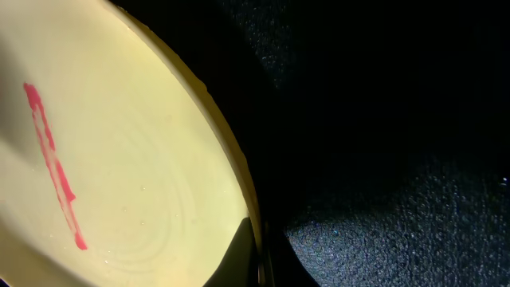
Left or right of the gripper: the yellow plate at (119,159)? Left.
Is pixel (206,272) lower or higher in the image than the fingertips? Lower.
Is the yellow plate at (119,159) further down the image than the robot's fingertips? No.
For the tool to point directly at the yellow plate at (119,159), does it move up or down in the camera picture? Up.
